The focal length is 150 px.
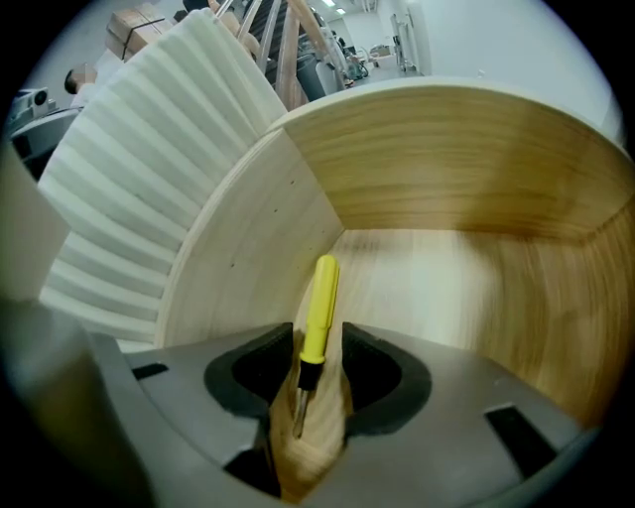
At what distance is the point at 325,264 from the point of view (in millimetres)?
111
